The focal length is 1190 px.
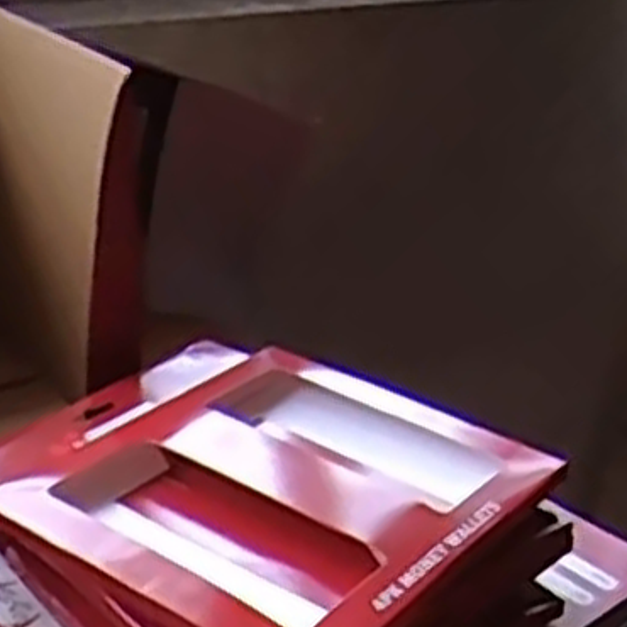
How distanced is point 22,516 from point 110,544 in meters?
0.044

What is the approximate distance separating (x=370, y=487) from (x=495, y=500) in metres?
0.066

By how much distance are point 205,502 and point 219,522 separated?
12mm

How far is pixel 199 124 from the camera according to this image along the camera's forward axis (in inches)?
34.12

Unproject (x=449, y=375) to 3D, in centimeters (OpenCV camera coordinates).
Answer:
(18.5, 8.4, 159.7)

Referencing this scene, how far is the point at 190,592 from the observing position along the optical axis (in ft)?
1.507

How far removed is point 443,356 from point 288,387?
97.0 cm

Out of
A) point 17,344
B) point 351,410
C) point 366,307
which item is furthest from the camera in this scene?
point 366,307

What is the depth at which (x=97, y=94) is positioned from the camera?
2.066 feet

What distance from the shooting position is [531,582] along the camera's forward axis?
57.0 centimetres

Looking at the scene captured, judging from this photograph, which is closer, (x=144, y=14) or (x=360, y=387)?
(x=360, y=387)

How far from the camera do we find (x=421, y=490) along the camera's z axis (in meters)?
0.556

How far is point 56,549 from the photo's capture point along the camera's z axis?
49.0 centimetres

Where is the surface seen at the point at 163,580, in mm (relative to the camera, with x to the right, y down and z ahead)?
(-59, 106, 468)

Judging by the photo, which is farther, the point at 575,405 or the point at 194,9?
the point at 575,405

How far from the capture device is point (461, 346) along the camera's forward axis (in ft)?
5.082

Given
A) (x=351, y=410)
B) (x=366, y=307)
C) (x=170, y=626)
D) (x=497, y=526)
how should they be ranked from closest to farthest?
(x=170, y=626)
(x=497, y=526)
(x=351, y=410)
(x=366, y=307)

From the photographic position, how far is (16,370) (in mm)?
842

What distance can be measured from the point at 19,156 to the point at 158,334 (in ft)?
1.021

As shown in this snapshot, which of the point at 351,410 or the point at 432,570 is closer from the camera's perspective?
the point at 432,570

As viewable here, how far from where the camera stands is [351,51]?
1.086m

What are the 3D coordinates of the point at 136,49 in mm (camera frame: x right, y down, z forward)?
(-129, -192, 887)

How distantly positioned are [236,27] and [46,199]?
0.275 meters
